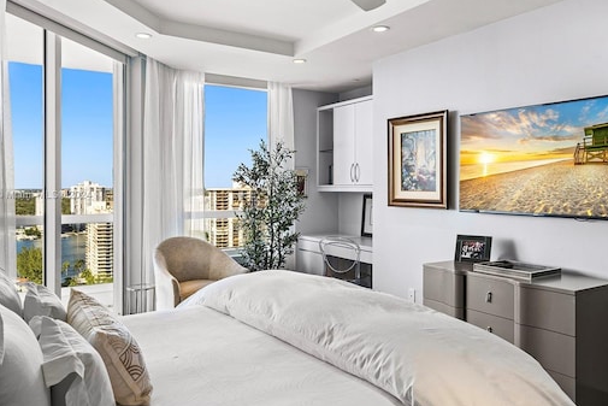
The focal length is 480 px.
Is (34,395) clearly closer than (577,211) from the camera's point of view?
Yes

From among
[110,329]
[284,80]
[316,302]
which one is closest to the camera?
[110,329]

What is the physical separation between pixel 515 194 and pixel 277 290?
184 centimetres

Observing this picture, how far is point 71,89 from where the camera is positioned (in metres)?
4.09

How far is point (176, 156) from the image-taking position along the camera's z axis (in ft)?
16.2

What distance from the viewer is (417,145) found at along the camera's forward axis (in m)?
4.08

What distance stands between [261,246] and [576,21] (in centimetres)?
344

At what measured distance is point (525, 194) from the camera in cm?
318

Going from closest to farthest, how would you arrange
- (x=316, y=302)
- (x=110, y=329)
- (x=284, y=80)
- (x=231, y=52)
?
1. (x=110, y=329)
2. (x=316, y=302)
3. (x=231, y=52)
4. (x=284, y=80)

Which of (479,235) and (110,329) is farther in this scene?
(479,235)

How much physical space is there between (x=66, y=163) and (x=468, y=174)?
319 cm

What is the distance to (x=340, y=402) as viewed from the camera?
155 cm

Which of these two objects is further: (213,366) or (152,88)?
(152,88)

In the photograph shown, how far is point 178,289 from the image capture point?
3.84 meters

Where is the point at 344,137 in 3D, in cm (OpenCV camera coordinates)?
(46, -73, 538)

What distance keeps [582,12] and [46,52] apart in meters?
3.70

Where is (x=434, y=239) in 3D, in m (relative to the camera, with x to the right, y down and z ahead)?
(1.08, 0.30, 3.97)

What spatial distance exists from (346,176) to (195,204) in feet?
5.44

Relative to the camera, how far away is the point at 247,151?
560 centimetres

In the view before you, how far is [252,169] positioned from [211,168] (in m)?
0.48

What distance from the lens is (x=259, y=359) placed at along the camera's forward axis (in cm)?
194

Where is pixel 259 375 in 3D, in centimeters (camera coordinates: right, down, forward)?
(-16, 63, 179)

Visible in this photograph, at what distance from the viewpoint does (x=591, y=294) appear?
103 inches
